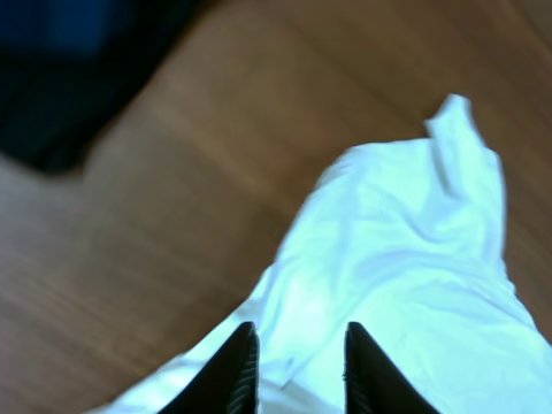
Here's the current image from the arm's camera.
- forward end effector travel left to the white cloth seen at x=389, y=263: 184 millimetres
- lateral correction for the white cloth: 70 millimetres right
